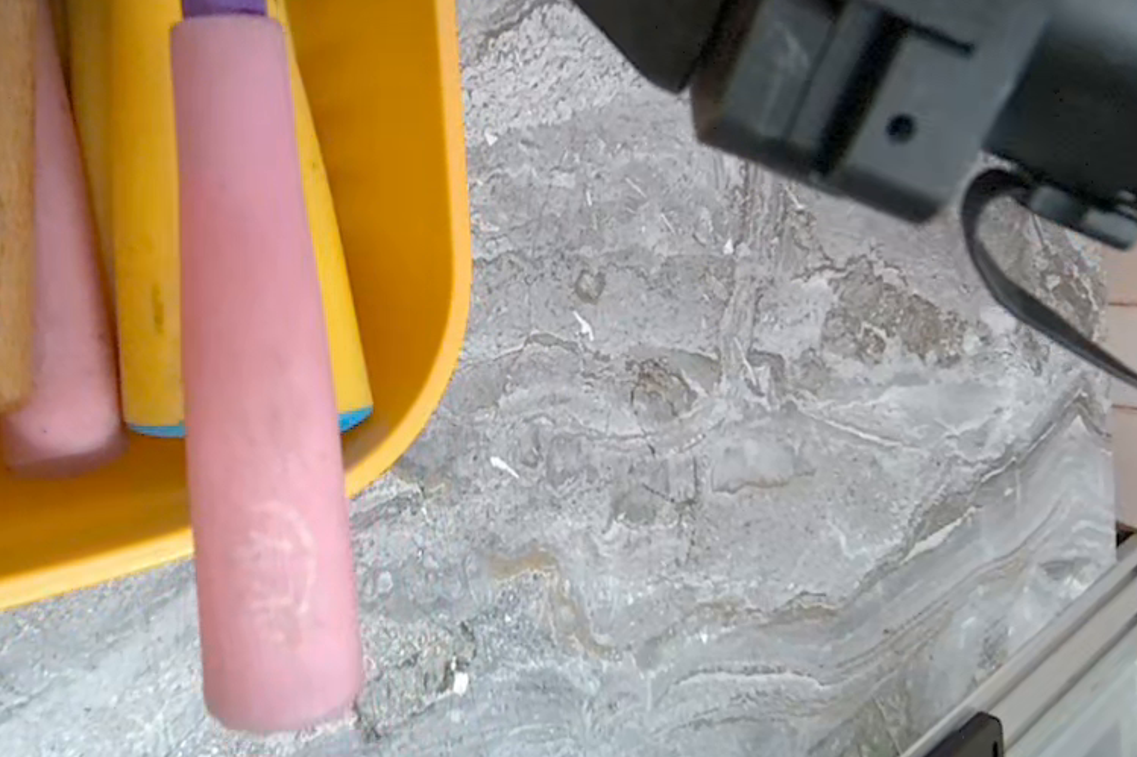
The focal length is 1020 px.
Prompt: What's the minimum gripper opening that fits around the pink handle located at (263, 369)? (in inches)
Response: 0.8 in

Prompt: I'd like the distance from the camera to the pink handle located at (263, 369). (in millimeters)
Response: 148 mm

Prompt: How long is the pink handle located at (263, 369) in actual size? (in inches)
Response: 3.9 in

